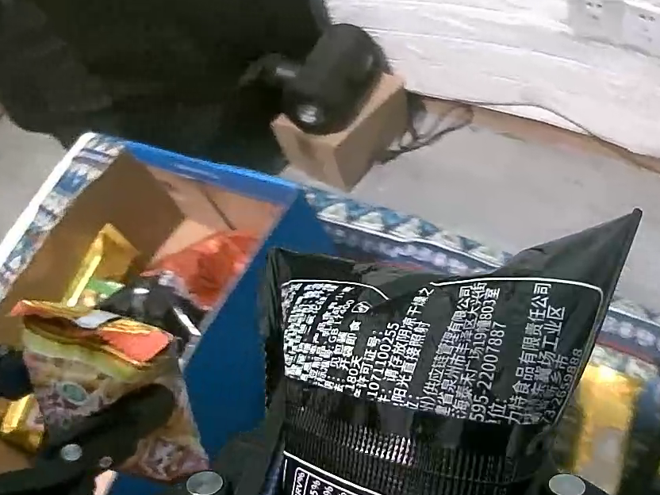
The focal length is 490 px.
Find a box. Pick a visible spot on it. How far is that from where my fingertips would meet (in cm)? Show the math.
Where the fingertips would meet: pixel (388, 406), depth ≈ 12.9 cm
Box: pixel (340, 157), depth ≈ 88.5 cm
Forward = object depth - fingertip depth = 88.5 - 12.9 = 75.6 cm
Right of the fingertips ≈ -8.2 cm
Down from the fingertips ≈ -24.6 cm
Total distance = √(forward² + right² + down²) = √(75.6² + (-8.2)² + (-24.6)²) = 79.9 cm
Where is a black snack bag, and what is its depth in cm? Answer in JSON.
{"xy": [424, 393], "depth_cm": 7.9}
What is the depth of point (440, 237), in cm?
36.5
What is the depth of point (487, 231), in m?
0.835
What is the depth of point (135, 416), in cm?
14.8
